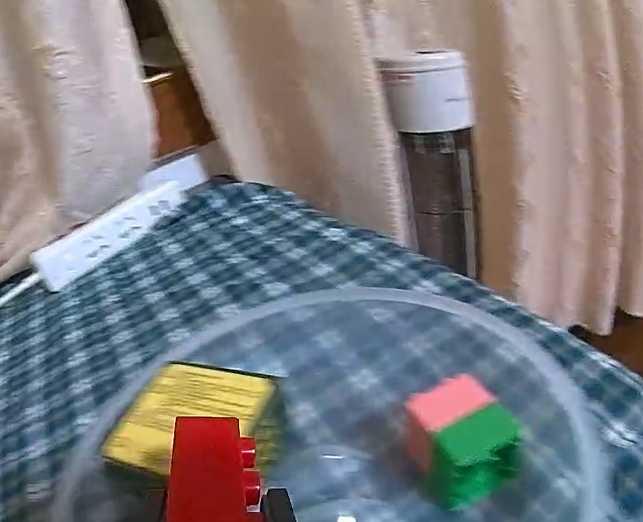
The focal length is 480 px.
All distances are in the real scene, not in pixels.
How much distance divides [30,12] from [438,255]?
598 millimetres

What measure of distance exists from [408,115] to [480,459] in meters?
0.492

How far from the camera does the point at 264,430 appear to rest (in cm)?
19.2

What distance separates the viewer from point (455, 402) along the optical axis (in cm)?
18.0

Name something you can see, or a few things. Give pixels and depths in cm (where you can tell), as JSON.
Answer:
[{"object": "clear round plastic bowl", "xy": [562, 392]}, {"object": "pink-green block", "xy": [461, 447], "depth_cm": 16.1}, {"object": "yellow-topped box", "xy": [195, 408]}]

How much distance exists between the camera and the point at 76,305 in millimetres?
407

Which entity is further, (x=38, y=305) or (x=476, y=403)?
(x=38, y=305)

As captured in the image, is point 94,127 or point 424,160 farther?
point 424,160

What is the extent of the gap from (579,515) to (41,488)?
0.863 ft

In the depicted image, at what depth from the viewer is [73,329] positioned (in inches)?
14.38

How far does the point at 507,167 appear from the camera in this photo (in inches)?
31.47

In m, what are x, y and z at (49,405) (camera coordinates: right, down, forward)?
(-0.182, 0.092, 0.276)

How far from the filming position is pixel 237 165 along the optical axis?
608 mm

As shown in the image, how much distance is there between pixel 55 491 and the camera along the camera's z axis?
0.209 meters

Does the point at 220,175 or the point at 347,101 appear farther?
the point at 220,175

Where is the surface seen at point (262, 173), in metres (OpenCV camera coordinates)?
(-0.075, -0.118, 0.633)

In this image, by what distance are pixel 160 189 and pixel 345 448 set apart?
40.3 centimetres

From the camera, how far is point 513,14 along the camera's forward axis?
0.660 meters
